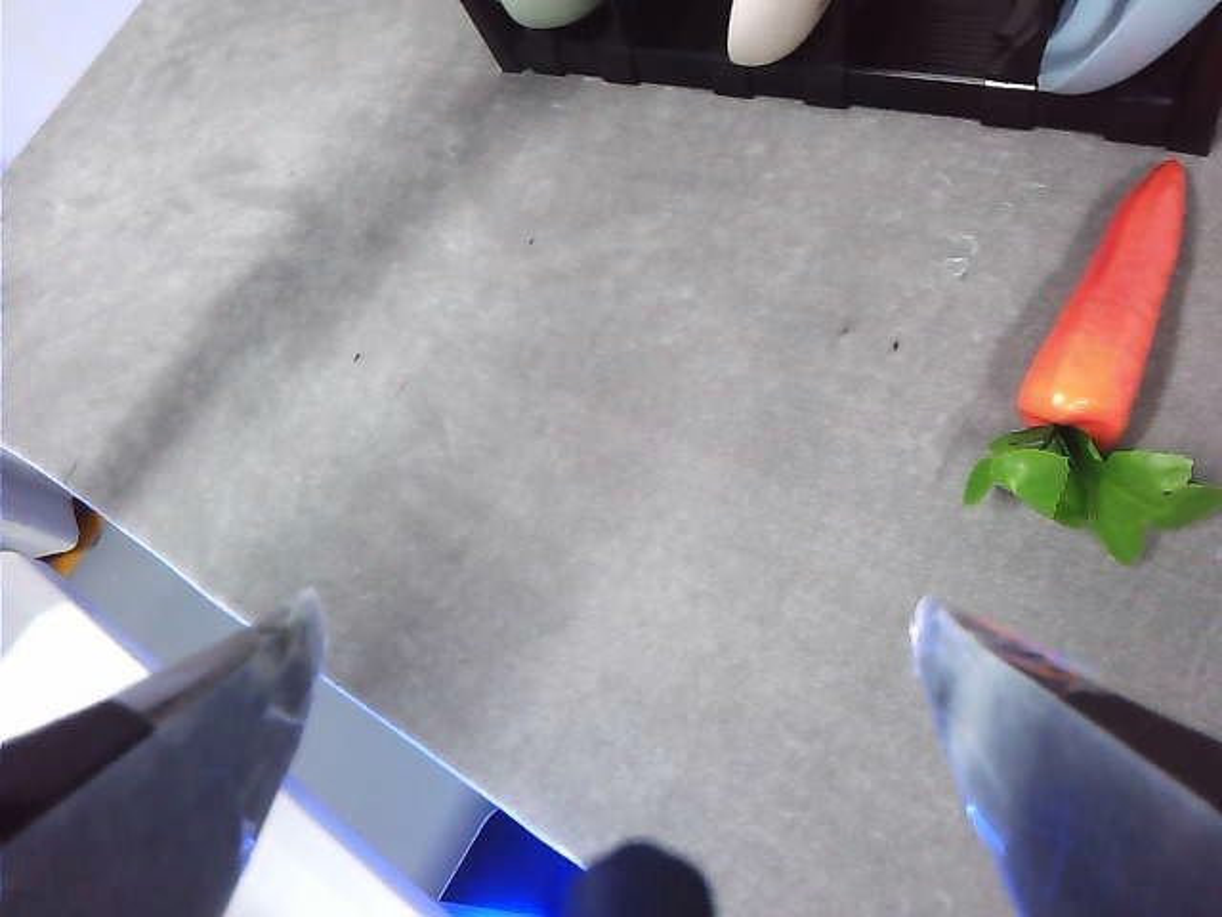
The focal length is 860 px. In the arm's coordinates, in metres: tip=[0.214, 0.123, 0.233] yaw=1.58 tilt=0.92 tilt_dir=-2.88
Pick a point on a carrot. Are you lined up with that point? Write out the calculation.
Carrot: at (1083, 377)
Where the gripper would land if lowered vertically: (810, 808)
Offset right in the picture ~ 0.118 m
Offset up in the picture ~ 0.139 m
Picture right, in the arm's axes = (cos(yaw), sin(yaw)) = (cos(1.58), sin(1.58)) = (-0.009, 1.000)
Picture up, in the arm's axes = (-sin(yaw), cos(yaw)) = (-1.000, -0.009)
Move = offset right * picture right + offset up * picture up = 0.118 * (-0.009, 1.000) + 0.139 * (-1.000, -0.009) = (-0.140, 0.117) m
New position = tip + move = (0.214, 0.123) + (-0.140, 0.117) = (0.074, 0.240) m
Length of the move = sqrt((-0.140)**2 + 0.117**2) = 0.182 m
Lined up (within 0.02 m)? 0.182 >= 0.02, so no
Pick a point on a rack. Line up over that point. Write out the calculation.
Rack: at (961, 58)
Where the gripper would land if lowered vertically: (810, 808)
Offset right in the picture ~ 0.110 m
Offset up in the picture ~ 0.337 m
Picture right, in the arm's axes = (cos(yaw), sin(yaw)) = (cos(1.58), sin(1.58)) = (-0.009, 1.000)
Picture up, in the arm's axes = (-sin(yaw), cos(yaw)) = (-1.000, -0.009)
Move = offset right * picture right + offset up * picture up = 0.110 * (-0.009, 1.000) + 0.337 * (-1.000, -0.009) = (-0.338, 0.107) m
New position = tip + move = (0.214, 0.123) + (-0.338, 0.107) = (-0.124, 0.230) m
Length of the move = sqrt((-0.338)**2 + 0.107**2) = 0.355 m
Lined up before the move (within 0.02 m)? 0.355 >= 0.02, so no
